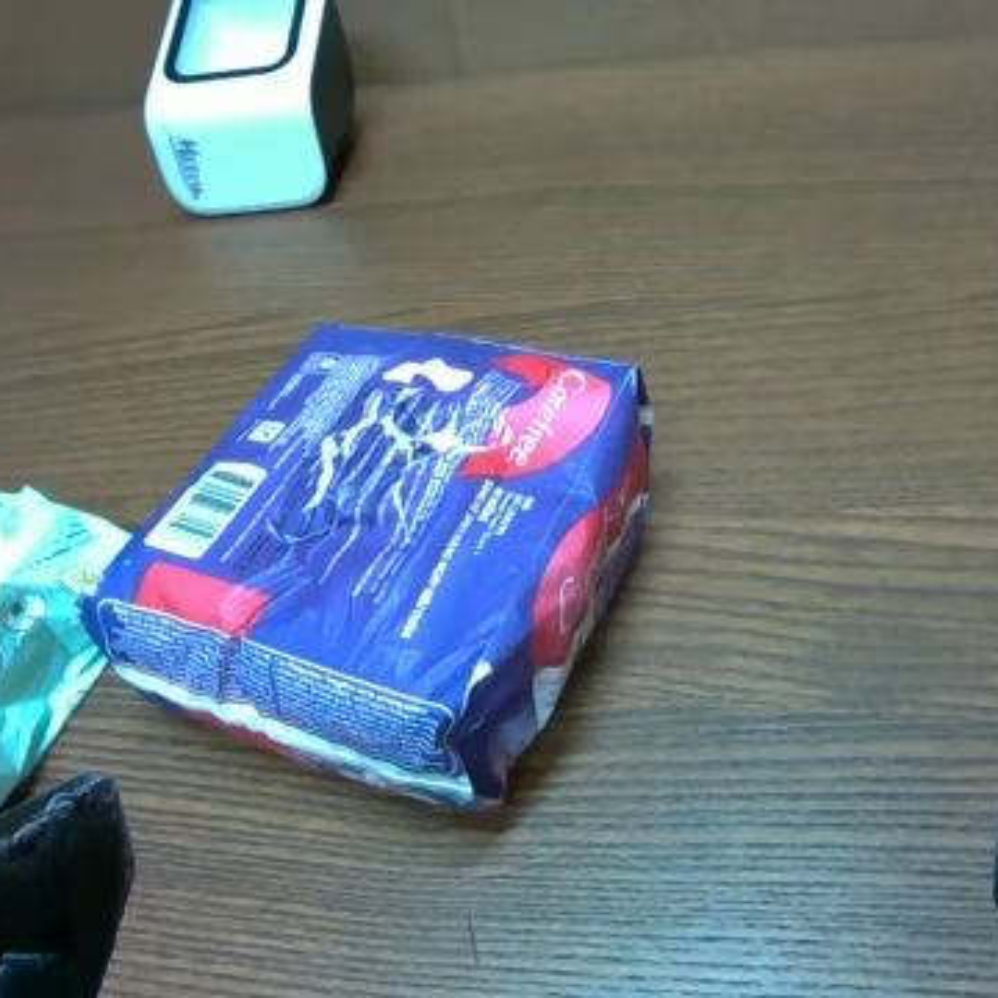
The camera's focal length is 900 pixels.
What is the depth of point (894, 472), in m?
0.296
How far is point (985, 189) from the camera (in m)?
0.407
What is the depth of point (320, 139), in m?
0.460
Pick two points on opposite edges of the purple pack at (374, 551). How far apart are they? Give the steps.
True size ≈ 13.1 cm
Edges: (271, 748), (486, 341)
Size in the image = sqrt((486 - 271)^2 + (748 - 341)^2) = 460 px
